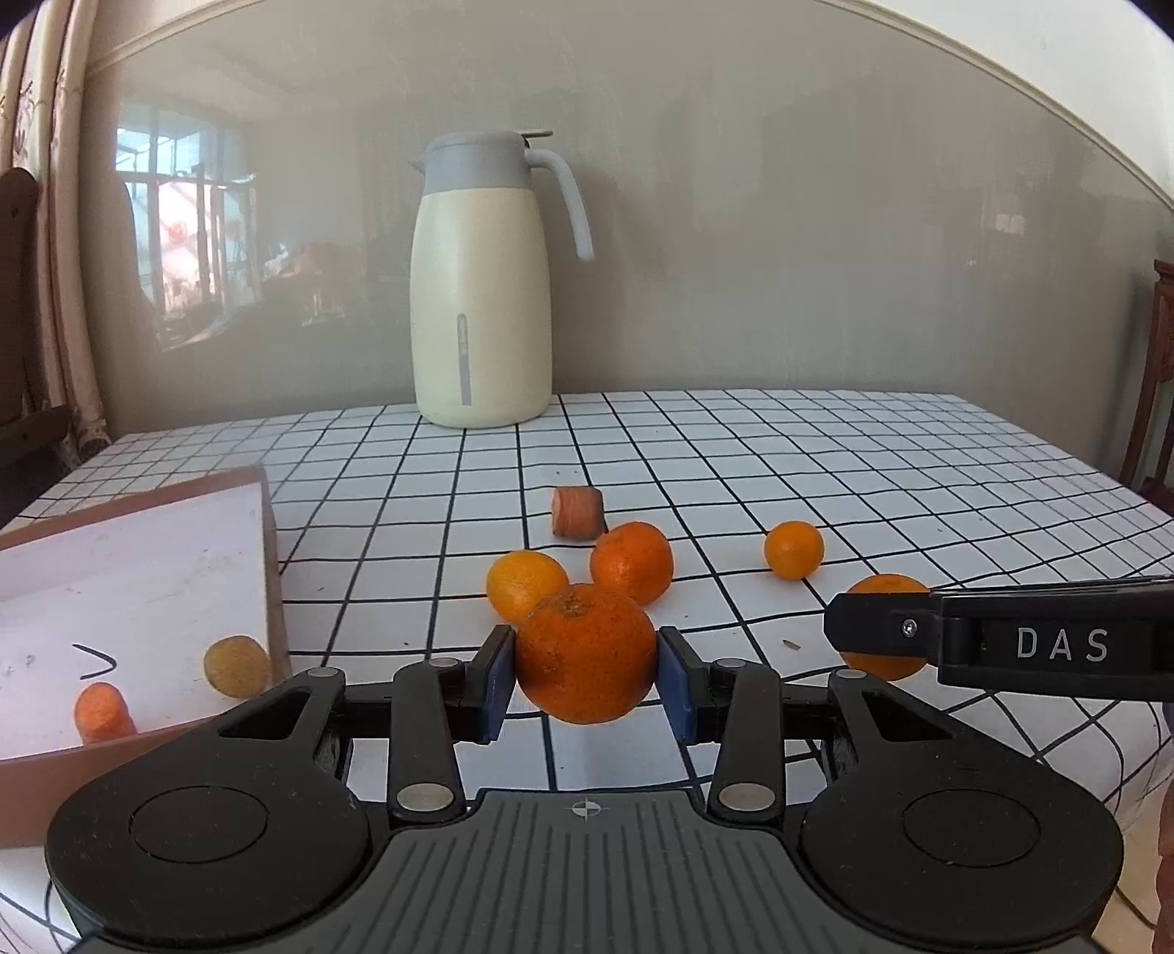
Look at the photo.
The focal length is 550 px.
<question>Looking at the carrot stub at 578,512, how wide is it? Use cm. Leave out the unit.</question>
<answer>2.9</answer>
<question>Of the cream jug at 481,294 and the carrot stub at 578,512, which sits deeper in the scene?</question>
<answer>cream jug</answer>
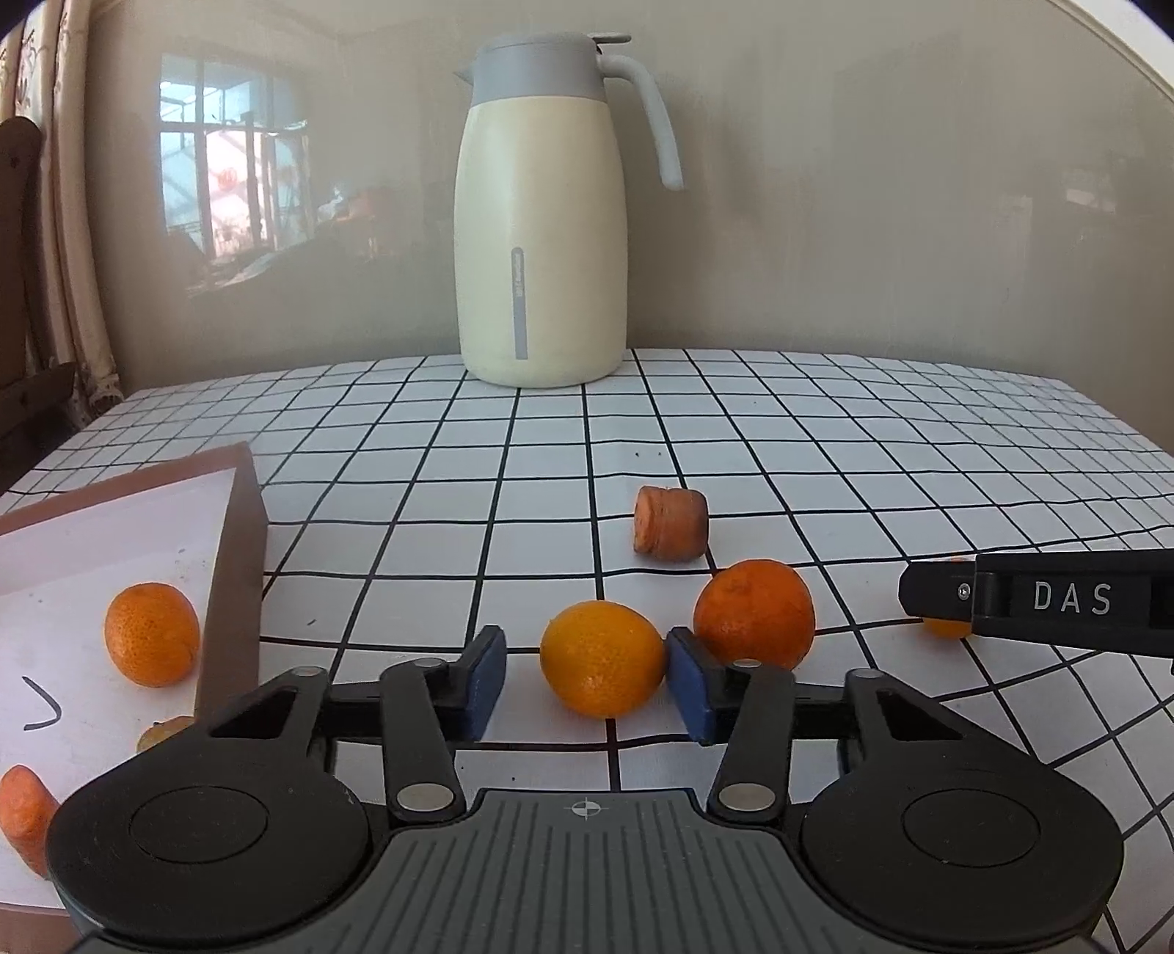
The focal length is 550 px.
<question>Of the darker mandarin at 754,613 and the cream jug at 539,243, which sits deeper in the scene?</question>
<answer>cream jug</answer>
